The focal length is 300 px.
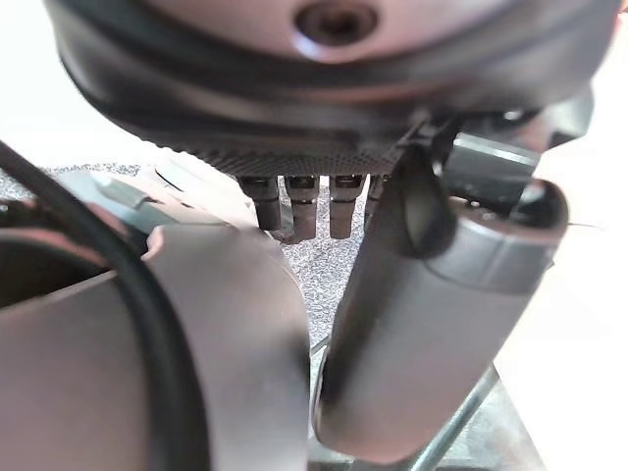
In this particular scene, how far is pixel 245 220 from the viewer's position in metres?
0.138

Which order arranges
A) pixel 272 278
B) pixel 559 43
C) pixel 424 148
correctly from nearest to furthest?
pixel 559 43
pixel 424 148
pixel 272 278

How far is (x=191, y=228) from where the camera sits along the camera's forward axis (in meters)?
0.093

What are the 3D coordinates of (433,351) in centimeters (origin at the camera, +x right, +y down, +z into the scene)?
(2.5, 2.5, 7.2)

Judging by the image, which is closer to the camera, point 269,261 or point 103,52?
point 103,52

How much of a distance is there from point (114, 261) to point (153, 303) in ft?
0.042

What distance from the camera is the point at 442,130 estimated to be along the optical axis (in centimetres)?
6.1

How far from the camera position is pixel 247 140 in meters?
0.065

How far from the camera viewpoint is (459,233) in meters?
0.056

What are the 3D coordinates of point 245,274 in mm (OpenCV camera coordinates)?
(-26, 8, 95)

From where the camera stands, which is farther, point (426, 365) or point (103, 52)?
point (426, 365)

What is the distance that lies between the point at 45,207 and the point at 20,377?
0.121 ft

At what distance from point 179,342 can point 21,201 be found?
0.046m

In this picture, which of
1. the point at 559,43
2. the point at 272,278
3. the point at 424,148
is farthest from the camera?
the point at 272,278

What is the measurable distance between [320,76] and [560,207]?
5.4 centimetres

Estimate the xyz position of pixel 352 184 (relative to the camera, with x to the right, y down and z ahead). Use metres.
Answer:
(0.010, -0.025, 0.118)

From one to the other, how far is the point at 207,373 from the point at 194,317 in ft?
0.043

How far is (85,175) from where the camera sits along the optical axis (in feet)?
0.345

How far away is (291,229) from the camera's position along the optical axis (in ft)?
0.526

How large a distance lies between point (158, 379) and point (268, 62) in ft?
0.208

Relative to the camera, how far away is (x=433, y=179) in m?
0.060

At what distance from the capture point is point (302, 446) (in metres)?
0.088
